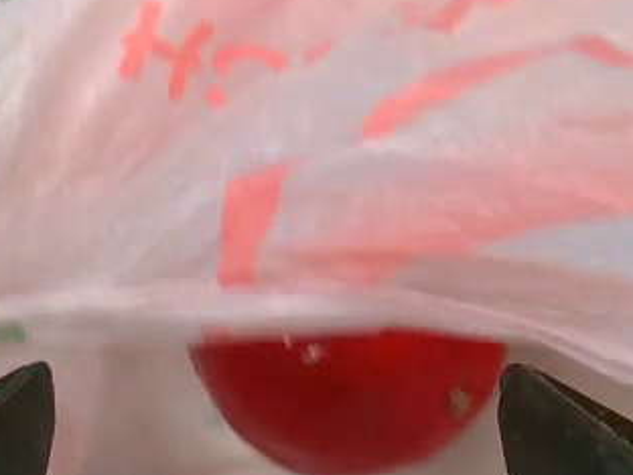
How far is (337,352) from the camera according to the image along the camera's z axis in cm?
17.0

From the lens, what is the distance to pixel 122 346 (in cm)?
25.8

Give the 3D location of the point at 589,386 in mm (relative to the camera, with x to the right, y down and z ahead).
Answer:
(72, 40, 213)

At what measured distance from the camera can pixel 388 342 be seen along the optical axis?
0.170 m

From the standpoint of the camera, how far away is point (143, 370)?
0.837 ft

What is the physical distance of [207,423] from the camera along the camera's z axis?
0.809 ft

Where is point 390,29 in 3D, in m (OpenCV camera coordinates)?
(0.020, -0.057, 0.225)

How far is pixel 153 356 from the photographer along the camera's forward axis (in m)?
0.255

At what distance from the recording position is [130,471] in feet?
0.828

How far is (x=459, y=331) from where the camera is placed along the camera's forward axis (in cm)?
17.7

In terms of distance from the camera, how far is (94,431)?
0.258 m

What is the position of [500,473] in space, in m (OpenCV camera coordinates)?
(0.051, 0.065, 0.218)
